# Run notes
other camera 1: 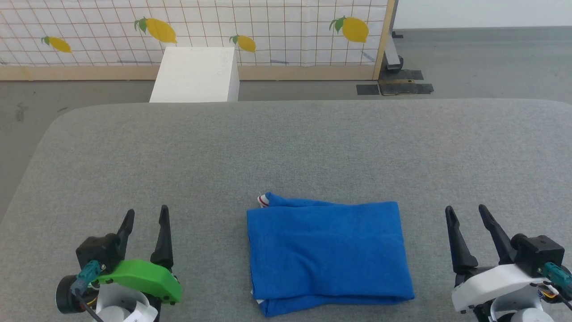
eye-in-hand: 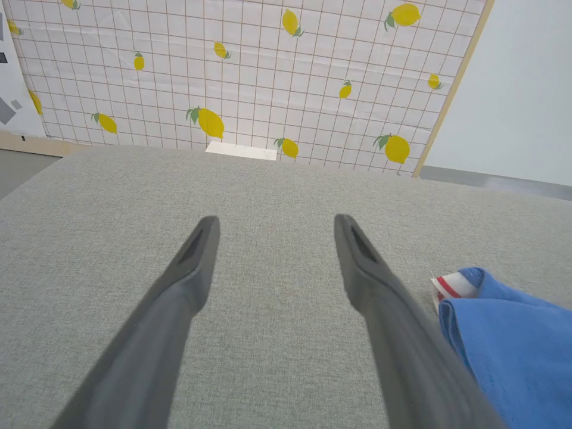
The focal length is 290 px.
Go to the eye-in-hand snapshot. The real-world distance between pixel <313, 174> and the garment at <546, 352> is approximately 29.1cm.
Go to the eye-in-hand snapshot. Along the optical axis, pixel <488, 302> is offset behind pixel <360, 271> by 11.9cm.
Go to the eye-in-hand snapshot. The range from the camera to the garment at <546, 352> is 19.1cm.
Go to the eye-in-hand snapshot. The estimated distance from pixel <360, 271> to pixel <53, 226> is 30.4cm.
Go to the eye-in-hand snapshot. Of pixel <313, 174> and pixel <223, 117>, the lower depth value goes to pixel <313, 174>.
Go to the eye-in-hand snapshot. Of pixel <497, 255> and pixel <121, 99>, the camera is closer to pixel <497, 255>.
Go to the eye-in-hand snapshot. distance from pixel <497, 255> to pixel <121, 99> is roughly 98.2cm
